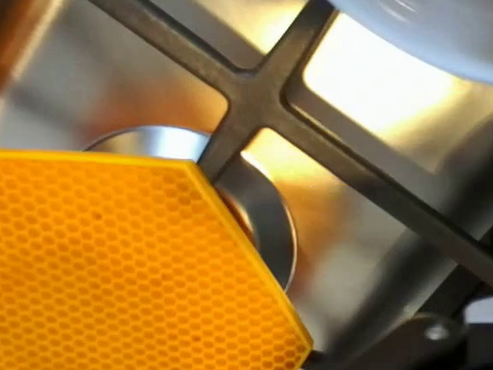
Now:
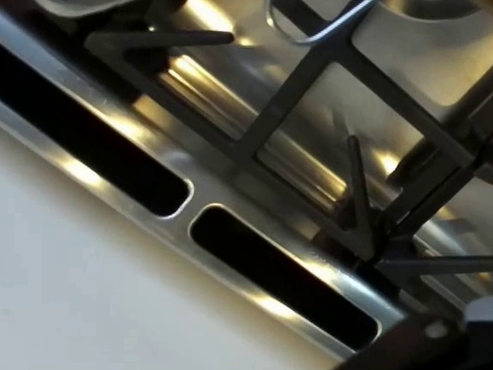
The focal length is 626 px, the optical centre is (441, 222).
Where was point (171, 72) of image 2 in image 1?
out of view
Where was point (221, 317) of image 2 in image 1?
out of view
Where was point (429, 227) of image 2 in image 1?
out of view
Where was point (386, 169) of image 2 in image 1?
out of view
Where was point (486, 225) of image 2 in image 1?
out of view
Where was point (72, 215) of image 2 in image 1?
out of view
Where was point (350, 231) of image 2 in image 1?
out of view
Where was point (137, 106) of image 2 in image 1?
out of view
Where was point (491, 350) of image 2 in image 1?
on the gripper
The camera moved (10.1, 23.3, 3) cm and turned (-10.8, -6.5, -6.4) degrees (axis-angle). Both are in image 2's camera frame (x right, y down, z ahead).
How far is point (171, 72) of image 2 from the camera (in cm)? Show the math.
Same point in image 1: out of view, so can't triangulate
Estimated depth ≈ 38.2 cm
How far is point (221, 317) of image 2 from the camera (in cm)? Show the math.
Same point in image 1: out of view, so can't triangulate
Estimated depth ≈ 40.6 cm
